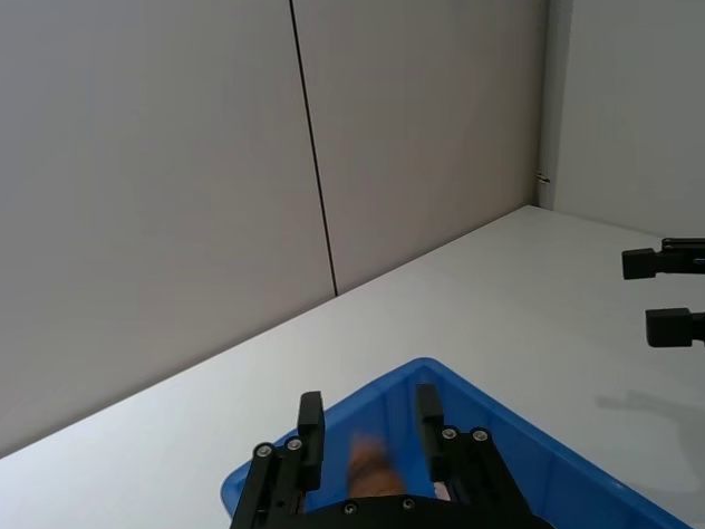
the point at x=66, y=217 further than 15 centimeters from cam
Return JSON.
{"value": true}
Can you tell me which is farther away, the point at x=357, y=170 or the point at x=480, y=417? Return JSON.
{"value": "point at x=357, y=170"}
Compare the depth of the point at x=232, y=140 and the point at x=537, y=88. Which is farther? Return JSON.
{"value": "point at x=537, y=88"}
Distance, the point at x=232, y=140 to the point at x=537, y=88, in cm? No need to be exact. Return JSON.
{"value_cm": 53}
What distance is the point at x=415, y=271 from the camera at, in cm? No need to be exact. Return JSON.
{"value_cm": 62}
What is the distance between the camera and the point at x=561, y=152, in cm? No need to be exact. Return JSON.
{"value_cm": 71}
